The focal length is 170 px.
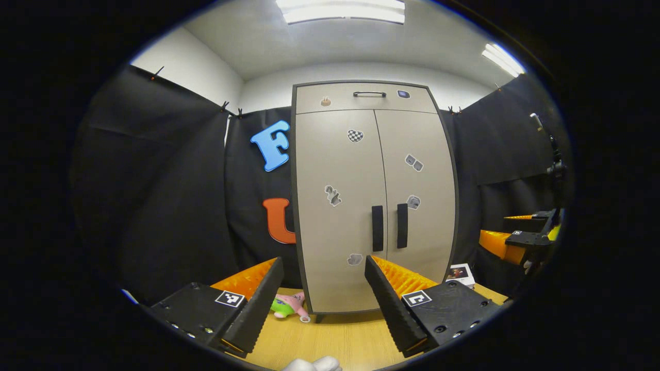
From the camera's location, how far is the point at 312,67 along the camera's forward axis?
1.331 metres

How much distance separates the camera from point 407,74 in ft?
4.043

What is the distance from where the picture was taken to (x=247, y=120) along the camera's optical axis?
93.2 cm

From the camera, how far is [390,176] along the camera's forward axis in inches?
18.06

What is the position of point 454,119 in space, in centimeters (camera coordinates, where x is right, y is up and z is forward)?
(91.2, 56.4, 83.4)

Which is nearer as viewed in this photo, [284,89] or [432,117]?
[432,117]

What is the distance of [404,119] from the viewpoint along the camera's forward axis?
46.8 cm

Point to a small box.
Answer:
(458,272)

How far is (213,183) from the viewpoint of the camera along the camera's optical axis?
756 millimetres

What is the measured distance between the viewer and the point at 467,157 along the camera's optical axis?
0.799 meters

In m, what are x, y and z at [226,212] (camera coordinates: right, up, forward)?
(-0.615, -0.168, 0.858)

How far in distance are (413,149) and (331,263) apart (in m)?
0.474

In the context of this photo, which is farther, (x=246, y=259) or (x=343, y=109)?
(x=246, y=259)

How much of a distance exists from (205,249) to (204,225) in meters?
0.146

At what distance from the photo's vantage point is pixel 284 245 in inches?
33.90

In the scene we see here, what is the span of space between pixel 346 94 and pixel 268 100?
1.215 m

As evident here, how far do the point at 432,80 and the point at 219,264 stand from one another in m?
2.572

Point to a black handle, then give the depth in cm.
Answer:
(370, 94), 48.0 cm

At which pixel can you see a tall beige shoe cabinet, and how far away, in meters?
(361,169), 0.461 meters

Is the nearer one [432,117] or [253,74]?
[432,117]
